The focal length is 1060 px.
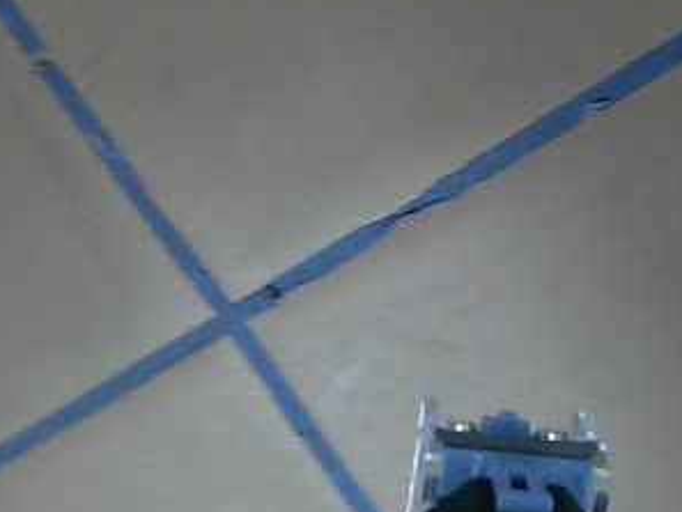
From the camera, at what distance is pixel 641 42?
382 mm

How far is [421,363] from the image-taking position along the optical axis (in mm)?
451

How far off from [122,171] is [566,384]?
0.677 feet

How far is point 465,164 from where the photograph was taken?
416 millimetres

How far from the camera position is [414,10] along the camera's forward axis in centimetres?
40.1

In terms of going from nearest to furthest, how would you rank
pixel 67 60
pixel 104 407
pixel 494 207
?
pixel 494 207 → pixel 67 60 → pixel 104 407

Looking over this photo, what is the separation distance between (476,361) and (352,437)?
69mm

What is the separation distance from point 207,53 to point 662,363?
0.222m

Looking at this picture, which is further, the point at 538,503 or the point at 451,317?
the point at 451,317

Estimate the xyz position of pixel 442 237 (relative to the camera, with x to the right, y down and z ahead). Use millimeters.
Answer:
(41, -7, 429)

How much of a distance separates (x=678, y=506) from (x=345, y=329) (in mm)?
161

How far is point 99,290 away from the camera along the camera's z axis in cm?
48.0

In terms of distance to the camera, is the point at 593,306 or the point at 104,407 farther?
the point at 104,407

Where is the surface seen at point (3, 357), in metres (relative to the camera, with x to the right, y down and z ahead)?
(-0.155, 0.047, 0.506)

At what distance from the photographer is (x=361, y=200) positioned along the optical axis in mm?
433

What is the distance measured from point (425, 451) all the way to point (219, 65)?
0.274 metres

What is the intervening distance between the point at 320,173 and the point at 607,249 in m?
0.119

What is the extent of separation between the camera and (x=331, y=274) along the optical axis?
0.448 m

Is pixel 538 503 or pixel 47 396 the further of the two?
pixel 47 396

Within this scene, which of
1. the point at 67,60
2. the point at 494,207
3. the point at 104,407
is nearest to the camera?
the point at 494,207

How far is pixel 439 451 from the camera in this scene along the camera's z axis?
184mm

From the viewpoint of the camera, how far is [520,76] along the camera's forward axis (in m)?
0.399

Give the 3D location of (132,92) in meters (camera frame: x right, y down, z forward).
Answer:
(-0.085, -0.067, 0.444)
